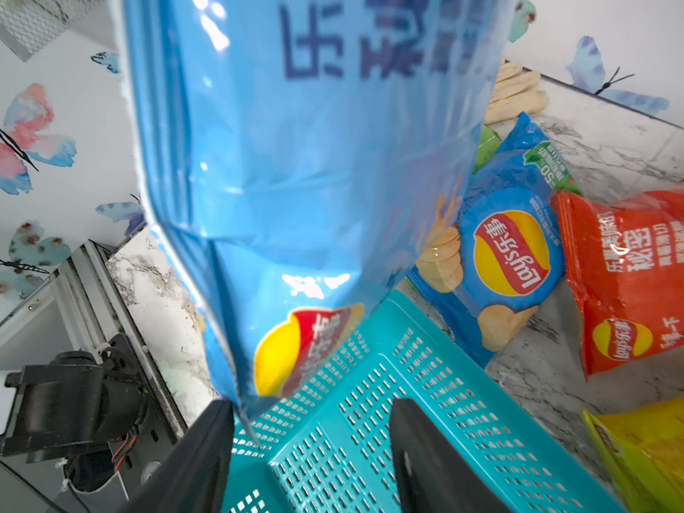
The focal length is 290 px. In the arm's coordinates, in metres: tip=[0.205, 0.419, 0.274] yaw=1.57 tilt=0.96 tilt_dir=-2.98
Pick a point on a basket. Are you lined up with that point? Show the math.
Basket: at (320, 462)
Going straight down, the gripper lands at: (355, 416)
Gap right in the image ≈ -0.041 m
Gap up in the image ≈ -0.042 m
Image right, in the arm's axes = (cos(yaw), sin(yaw)) = (cos(1.57), sin(1.57)) = (0.001, 1.000)
Image up, in the arm's axes = (-sin(yaw), cos(yaw)) = (-1.000, 0.001)
Move = gap right * image right + gap up * image up = -0.041 * (0.001, 1.000) + (-0.042) * (-1.000, 0.001) = (0.042, -0.041) m
Target = tip + move = (0.205, 0.419) + (0.042, -0.041) = (0.247, 0.378) m
Length of the move = sqrt(0.042^2 + (-0.041)^2) = 0.059 m
Lined up (within 0.02 m)? 0.059 >= 0.02, so no
